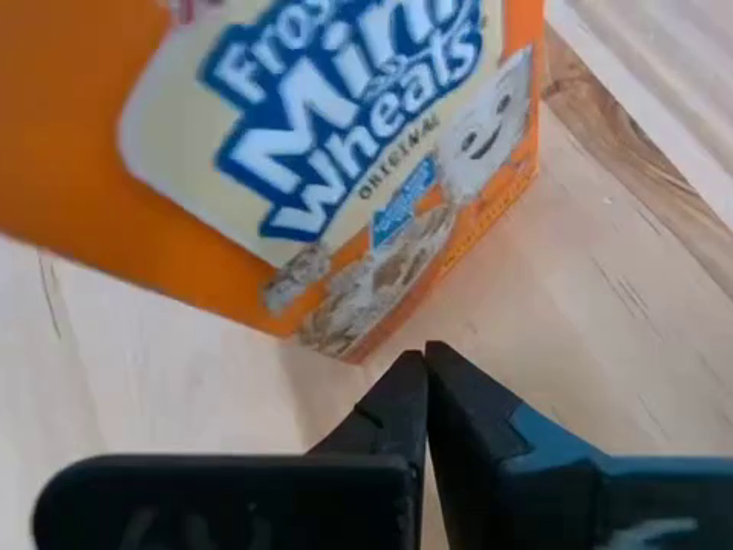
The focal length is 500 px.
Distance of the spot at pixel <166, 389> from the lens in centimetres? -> I'd estimate 14.7 cm.
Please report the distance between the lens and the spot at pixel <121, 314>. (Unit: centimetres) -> It's 15.8 cm away.
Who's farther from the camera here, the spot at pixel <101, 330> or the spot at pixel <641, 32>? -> It's the spot at pixel <101, 330>.
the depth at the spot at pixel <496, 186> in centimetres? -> Roughly 11.4 cm from the viewpoint.
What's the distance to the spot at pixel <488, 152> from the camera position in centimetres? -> Approximately 9.9 cm.
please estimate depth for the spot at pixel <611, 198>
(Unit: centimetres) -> 12.6 cm from the camera.
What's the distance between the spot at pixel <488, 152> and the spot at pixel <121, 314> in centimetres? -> Around 12.4 cm, point to point.
